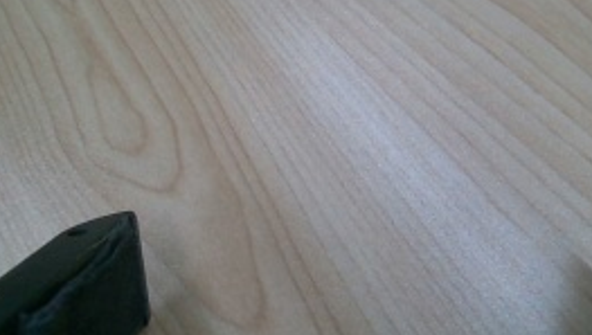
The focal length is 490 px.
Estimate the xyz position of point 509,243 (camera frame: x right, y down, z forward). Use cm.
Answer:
(4.5, 1.6, 9.8)

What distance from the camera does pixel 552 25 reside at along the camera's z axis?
0.127 meters

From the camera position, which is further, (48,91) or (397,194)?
(48,91)

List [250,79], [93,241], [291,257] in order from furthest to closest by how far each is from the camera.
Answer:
[250,79] → [291,257] → [93,241]

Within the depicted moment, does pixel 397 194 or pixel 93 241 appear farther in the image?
pixel 397 194

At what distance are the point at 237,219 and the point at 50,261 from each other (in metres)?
0.043

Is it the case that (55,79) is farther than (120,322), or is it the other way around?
(55,79)

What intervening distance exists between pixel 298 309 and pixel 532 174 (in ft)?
0.195

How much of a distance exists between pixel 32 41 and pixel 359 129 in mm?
90

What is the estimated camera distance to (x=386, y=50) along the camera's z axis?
12.6 centimetres

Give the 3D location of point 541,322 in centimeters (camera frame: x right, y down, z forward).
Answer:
(4.7, 3.0, 8.9)

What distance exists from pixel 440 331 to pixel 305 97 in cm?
6.2

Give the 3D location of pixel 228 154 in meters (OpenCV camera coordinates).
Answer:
(-0.015, -0.003, 0.114)

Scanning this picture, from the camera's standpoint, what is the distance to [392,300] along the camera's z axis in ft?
0.308

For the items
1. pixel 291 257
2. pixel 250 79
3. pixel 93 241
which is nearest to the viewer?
pixel 93 241

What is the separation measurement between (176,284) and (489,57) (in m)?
0.093

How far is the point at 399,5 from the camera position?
0.134 metres

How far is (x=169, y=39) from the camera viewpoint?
13.3 centimetres

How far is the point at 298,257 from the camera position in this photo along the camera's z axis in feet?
0.328

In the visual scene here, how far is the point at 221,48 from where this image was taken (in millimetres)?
130

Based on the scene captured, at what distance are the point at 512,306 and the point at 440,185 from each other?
2.9 cm

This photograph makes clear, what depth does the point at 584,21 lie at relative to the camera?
0.127m

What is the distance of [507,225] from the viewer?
0.100 meters
